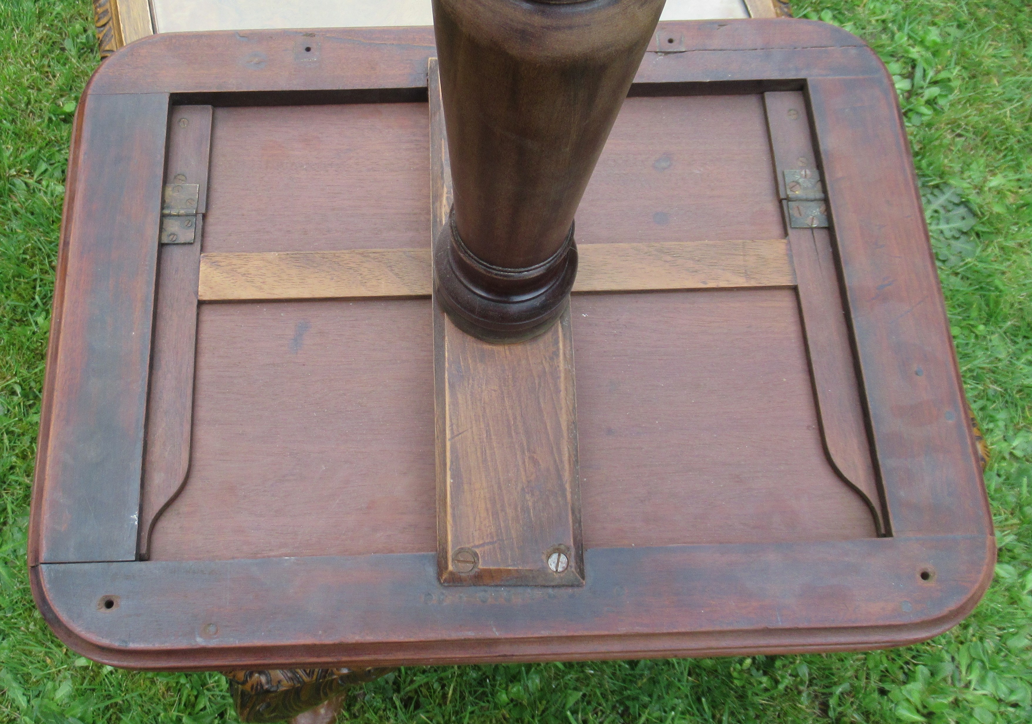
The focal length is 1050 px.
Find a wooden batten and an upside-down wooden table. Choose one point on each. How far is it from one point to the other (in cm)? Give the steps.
Wooden batten: at (417, 272), depth: about 64.3 cm
Upside-down wooden table: at (332, 367), depth: about 62.8 cm
Gap across the image: about 7.6 cm
Depth gap = 64.3 - 62.8 = 1.5 cm
Straight-line distance = sqrt(gap across the image^2 + depth gap^2) = sqrt(7.6^2 + 1.5^2) = 7.7 cm
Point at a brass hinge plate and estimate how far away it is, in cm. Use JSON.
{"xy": [179, 214], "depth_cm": 65.1}
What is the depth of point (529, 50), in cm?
36.4
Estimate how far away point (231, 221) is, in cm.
66.0
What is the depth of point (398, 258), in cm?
64.5
